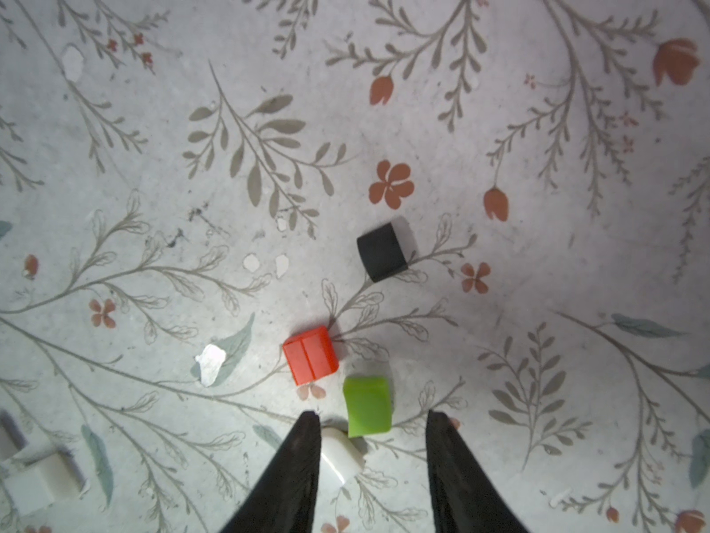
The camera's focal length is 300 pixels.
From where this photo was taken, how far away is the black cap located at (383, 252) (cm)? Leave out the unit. 10.6
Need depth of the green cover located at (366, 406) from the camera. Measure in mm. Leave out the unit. 112
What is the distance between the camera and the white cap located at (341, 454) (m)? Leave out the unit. 0.117
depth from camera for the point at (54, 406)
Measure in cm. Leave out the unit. 13.4
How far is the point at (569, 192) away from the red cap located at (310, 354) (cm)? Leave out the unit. 11.0
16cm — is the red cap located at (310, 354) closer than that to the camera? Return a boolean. true
